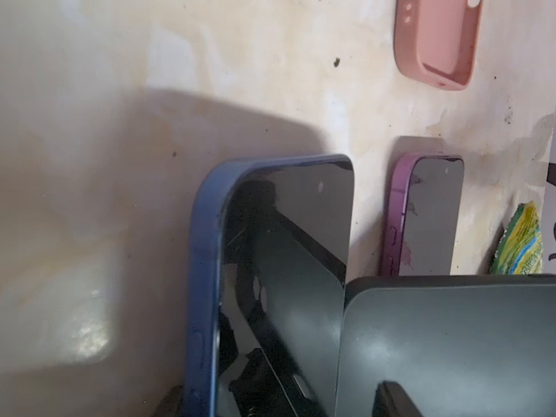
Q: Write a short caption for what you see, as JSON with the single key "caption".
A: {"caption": "Two smartphones and a pink phone case on a pale, marked surface, with a dark grey panel in front"}
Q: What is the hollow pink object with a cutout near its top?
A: It looks like an empty phone case.
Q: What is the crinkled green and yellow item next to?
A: It is next to the dark grey panel, just beyond its far edge.
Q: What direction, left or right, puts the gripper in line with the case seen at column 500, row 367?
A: right
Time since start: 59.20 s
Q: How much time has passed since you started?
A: 59.20 s have passed since the start.
